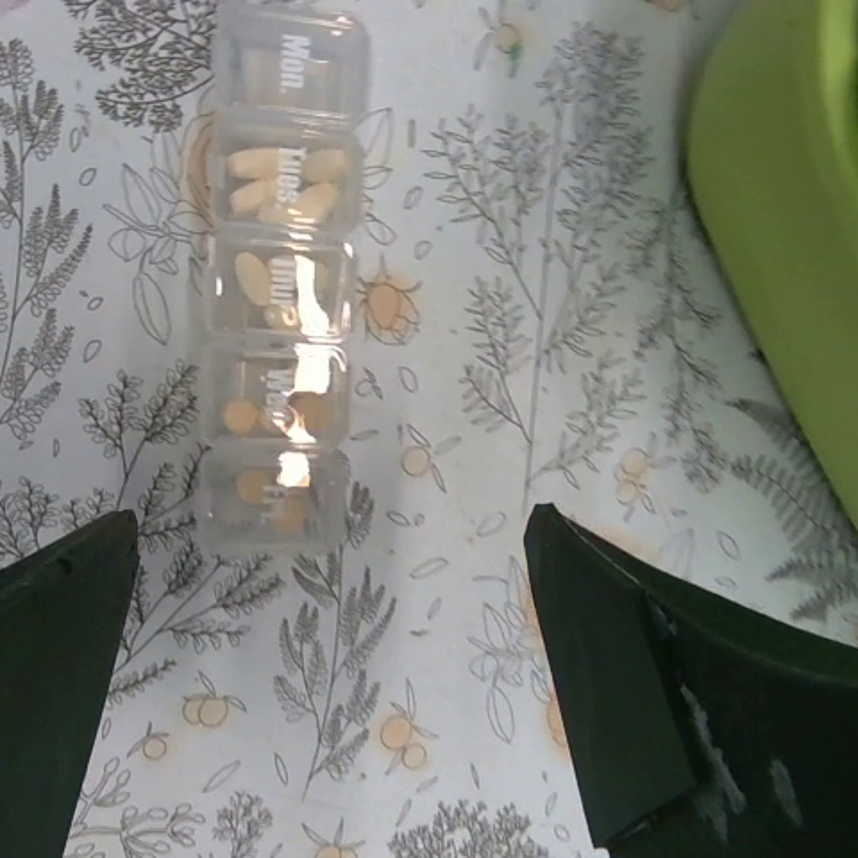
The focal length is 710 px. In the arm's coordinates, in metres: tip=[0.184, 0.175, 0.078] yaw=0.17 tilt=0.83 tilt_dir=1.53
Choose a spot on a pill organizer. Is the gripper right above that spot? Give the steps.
Pill organizer: pixel (292, 67)
Where the gripper would land: (288, 486)
Gap right in the picture: about 0.000 m
Gap up in the picture: about 0.121 m
Picture right, in the arm's axes = (cos(yaw), sin(yaw)) = (cos(0.17), sin(0.17)) = (0.986, 0.169)
Picture up, in the arm's axes = (-sin(yaw), cos(yaw)) = (-0.169, 0.986)
Move = gap right * picture right + gap up * picture up = 0.000 * (0.986, 0.169) + 0.121 * (-0.169, 0.986) = (-0.020, 0.119) m
Goal = tip + move = (0.184, 0.175) + (-0.020, 0.119) = (0.164, 0.294) m
Distance to move = sqrt((-0.020)^2 + 0.119^2) = 0.121 m
Lined up (within 0.02 m)? 0.121 >= 0.02, so no
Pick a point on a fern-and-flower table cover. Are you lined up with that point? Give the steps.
Fern-and-flower table cover: pixel (347, 705)
Where the gripper would land: (288, 486)
Gap right in the picture: about 0.019 m
Gap up in the picture: about -0.071 m
Picture right, in the arm's axes = (cos(yaw), sin(yaw)) = (cos(0.17), sin(0.17)) = (0.986, 0.169)
Picture up, in the arm's axes = (-sin(yaw), cos(yaw)) = (-0.169, 0.986)
Move = gap right * picture right + gap up * picture up = 0.019 * (0.986, 0.169) + (-0.071) * (-0.169, 0.986) = (0.031, -0.067) m
Goal = tip + move = (0.184, 0.175) + (0.031, -0.067) = (0.215, 0.108) m
Distance to move = sqrt(0.031^2 + (-0.067)^2) = 0.074 m
Lined up (within 0.02 m)? 0.074 >= 0.02, so no
